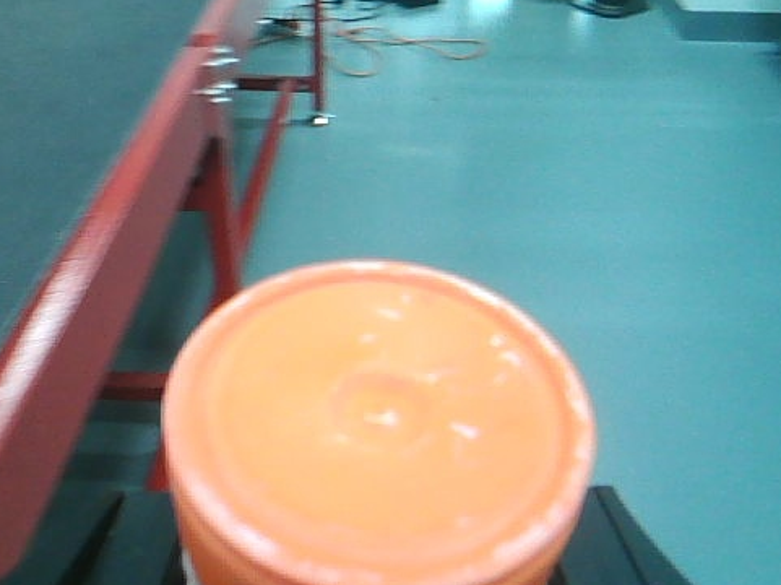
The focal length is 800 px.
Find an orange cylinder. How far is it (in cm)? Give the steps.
Position in the image: (380, 433)
Edge pixels: (174, 499), (582, 499)
Span in pixels = 582 − 174 = 408 px
True span ≈ 4.4 cm
Depth = focal length × true span / span in pixels = 800 × 4.4 / 408 = 8.6 cm
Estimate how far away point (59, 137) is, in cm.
86.5
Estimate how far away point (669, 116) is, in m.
2.54
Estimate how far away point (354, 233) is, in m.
2.06
